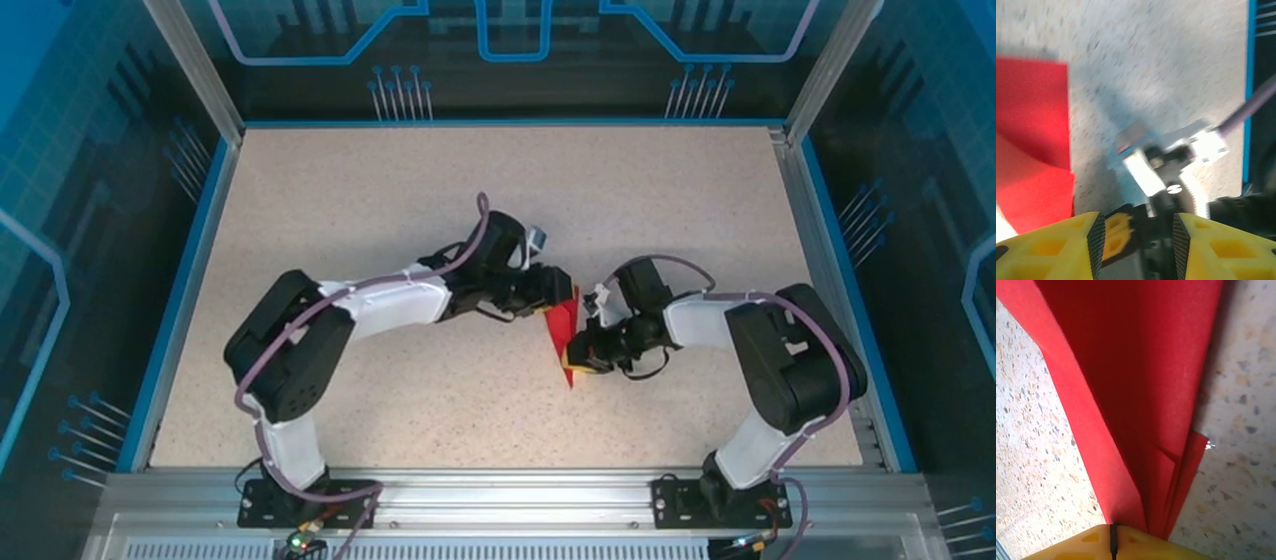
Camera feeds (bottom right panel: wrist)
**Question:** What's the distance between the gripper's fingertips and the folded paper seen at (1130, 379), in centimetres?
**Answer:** Estimated at 5.9 cm.

